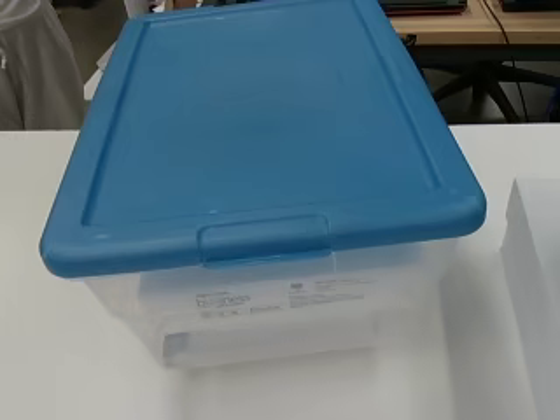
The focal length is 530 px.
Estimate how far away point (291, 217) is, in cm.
34.4
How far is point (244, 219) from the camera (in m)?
0.346
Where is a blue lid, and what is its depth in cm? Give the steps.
Pixel: (272, 130)
Edges: (75, 149), (437, 112)
Span in pixels = sqrt((437 - 75)**2 + (149 - 112)**2) = 364 px
True span ~ 28.3 cm
Depth = focal length * true span / span in pixels = 530 * 28.3 / 364 = 41.2 cm
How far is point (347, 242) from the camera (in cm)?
34.0
